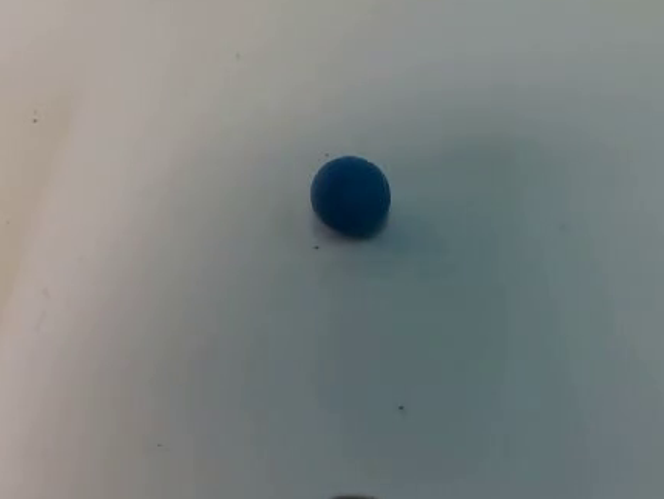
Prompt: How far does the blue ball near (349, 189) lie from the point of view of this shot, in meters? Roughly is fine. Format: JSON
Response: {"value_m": 0.50}

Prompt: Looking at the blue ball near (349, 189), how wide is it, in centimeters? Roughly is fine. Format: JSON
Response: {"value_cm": 4}

